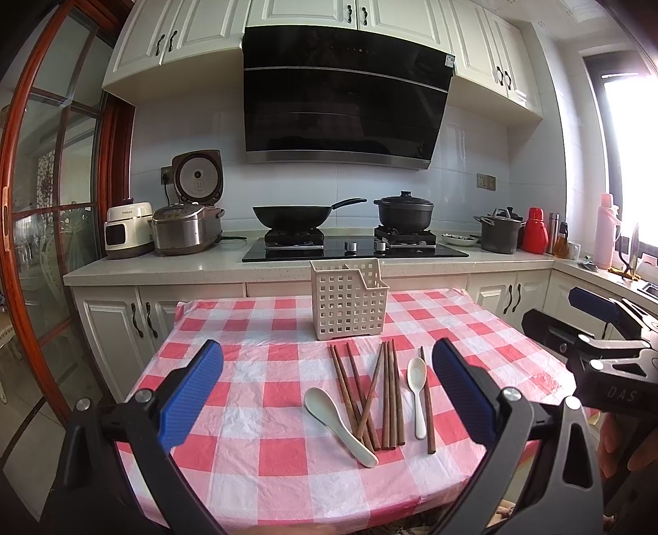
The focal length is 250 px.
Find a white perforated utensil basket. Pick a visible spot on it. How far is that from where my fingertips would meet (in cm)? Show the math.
Where the fingertips would meet: at (327, 337), depth ≈ 13.1 cm
White perforated utensil basket: at (350, 294), depth ≈ 48.8 cm
Ahead = object depth - fingertip depth = 48.8 - 13.1 = 35.7 cm
Right of the fingertips ≈ 4.4 cm
Down from the fingertips ≈ 1.0 cm
Distance = √(ahead² + right² + down²) = √(35.7² + 4.4² + 1.0²) = 36.0 cm
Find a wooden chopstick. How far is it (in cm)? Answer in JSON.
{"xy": [355, 370], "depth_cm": 40.2}
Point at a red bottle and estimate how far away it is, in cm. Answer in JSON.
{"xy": [535, 236], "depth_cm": 97.8}
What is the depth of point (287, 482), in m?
0.203
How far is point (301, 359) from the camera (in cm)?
44.0
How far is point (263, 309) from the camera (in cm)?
64.5
